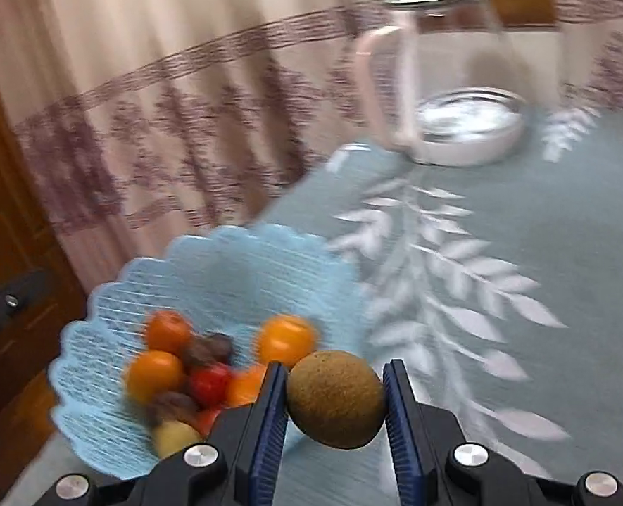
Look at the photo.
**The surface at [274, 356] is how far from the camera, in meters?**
I'd say 0.263 meters.

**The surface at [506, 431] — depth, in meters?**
I'd say 0.203 meters.

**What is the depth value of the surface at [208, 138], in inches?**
33.8 inches from the camera.

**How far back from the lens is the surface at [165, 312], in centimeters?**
The surface at [165, 312] sits about 31.0 centimeters away.

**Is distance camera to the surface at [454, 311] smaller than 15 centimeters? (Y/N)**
N

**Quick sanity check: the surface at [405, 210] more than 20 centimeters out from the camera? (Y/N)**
Y

